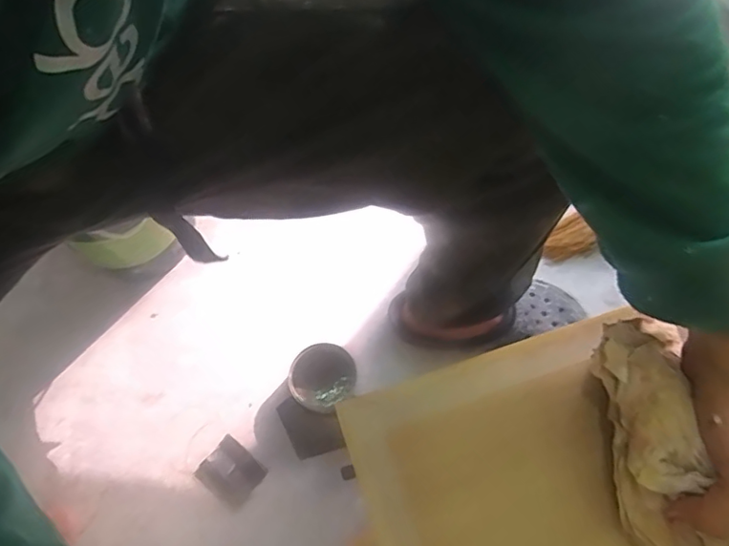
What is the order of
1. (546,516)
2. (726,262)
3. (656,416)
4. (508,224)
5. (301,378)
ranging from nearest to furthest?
(726,262) < (656,416) < (546,516) < (508,224) < (301,378)

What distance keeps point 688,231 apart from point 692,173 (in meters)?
0.030

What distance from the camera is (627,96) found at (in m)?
0.282

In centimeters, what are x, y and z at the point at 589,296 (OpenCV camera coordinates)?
(30.7, 3.2, 76.9)

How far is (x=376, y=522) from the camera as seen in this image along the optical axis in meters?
0.359

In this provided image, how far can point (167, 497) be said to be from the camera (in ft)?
2.295

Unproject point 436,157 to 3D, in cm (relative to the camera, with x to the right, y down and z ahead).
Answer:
(5.1, -8.3, 40.4)

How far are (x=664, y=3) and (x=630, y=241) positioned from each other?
0.119m

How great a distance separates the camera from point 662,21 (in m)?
0.257

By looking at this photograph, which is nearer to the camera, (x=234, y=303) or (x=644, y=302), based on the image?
(x=644, y=302)

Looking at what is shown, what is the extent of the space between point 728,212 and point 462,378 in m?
0.188

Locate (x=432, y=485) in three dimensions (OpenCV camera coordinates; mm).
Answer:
(44, 139, 368)

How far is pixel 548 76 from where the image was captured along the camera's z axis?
29.8 cm

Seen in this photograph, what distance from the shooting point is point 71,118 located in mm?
337

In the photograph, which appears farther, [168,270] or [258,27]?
[168,270]

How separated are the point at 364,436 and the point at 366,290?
1.267 ft

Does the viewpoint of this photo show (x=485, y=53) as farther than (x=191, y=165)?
No

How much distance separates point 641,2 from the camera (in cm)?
25.6

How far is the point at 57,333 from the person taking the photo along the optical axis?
29.90 inches

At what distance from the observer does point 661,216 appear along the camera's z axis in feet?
0.972

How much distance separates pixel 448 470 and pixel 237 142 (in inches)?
11.15

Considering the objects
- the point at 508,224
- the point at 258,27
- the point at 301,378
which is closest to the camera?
the point at 258,27

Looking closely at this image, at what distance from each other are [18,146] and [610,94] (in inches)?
13.44
